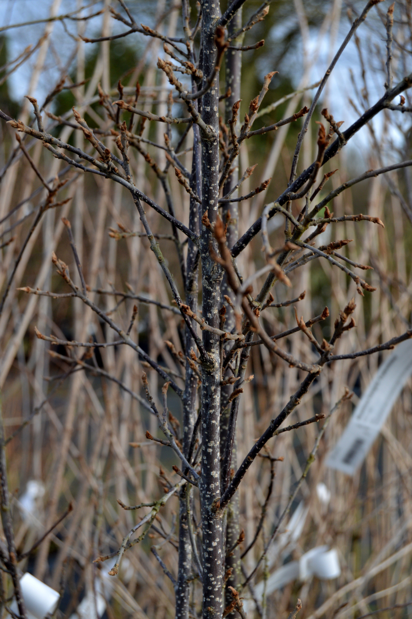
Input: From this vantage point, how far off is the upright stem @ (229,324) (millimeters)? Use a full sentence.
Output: Relative to the camera, the upright stem @ (229,324) sits at a depth of 417 mm.
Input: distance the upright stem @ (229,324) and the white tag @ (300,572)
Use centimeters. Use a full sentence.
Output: The 3D distance between the upright stem @ (229,324) and the white tag @ (300,572) comes to 31.2 cm.
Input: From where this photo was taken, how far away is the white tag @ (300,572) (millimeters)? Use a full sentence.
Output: Measured from the camera, the white tag @ (300,572) is 602 mm away.
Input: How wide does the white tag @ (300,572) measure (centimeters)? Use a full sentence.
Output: The estimated width of the white tag @ (300,572) is 2.0 cm.
